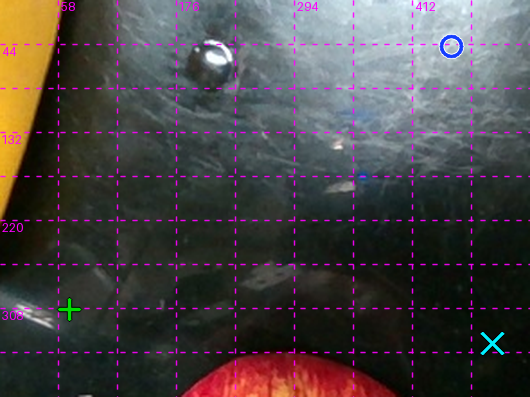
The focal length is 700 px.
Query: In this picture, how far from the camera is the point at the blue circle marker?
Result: Around 5.5 inches.
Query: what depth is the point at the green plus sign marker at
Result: Maybe 6.3 inches.
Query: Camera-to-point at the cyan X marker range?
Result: About 5.8 inches from the camera.
